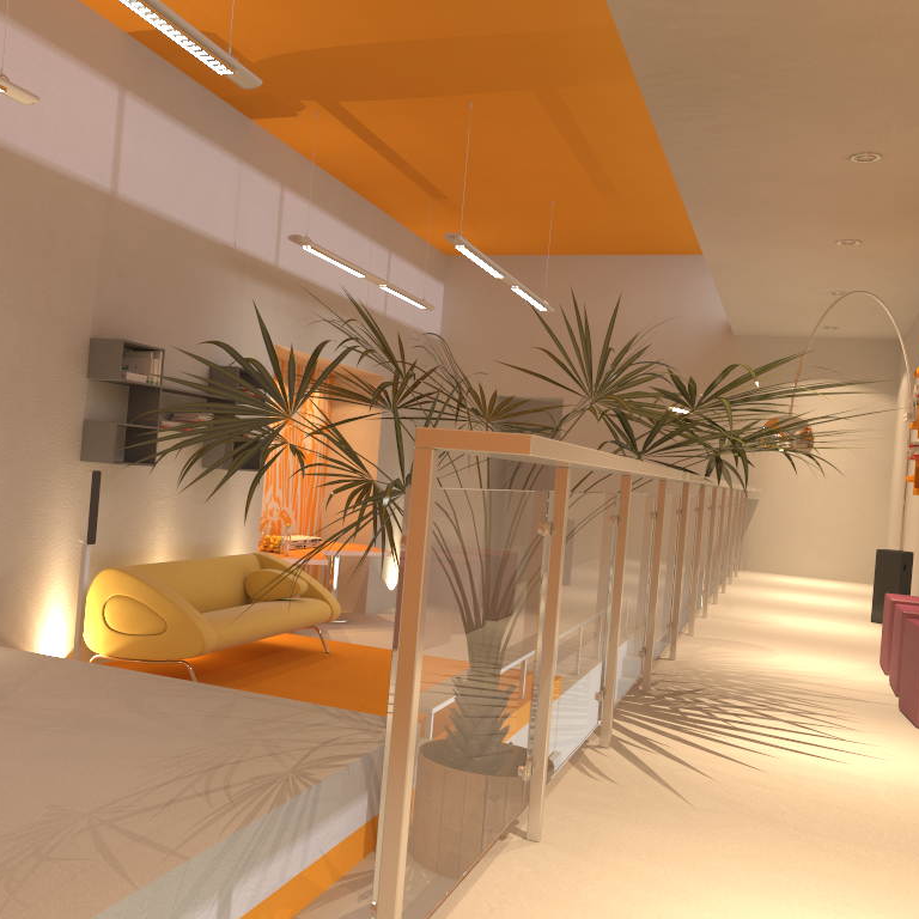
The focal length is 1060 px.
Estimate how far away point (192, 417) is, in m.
7.681
